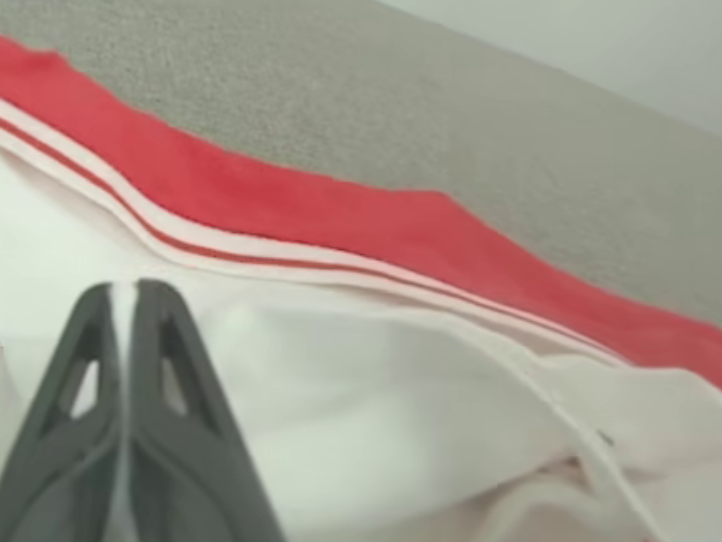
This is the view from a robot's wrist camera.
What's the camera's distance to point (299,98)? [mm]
Approximately 293 mm.
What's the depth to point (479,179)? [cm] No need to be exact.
Approximately 32 cm.
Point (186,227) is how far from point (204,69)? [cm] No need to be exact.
Approximately 10 cm.
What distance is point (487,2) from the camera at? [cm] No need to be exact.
Approximately 68 cm.
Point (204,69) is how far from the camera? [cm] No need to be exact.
Approximately 27 cm.
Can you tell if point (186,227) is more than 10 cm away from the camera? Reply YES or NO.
YES.
